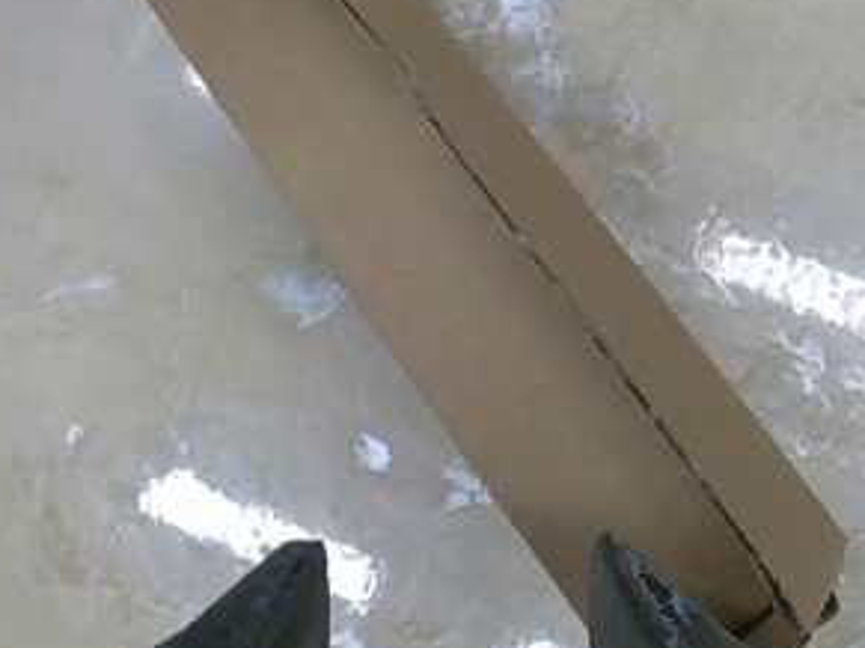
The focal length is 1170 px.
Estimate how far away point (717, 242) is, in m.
0.29
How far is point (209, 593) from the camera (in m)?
0.33
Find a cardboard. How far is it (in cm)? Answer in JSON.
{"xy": [590, 408], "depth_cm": 16.4}
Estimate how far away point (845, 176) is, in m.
0.29
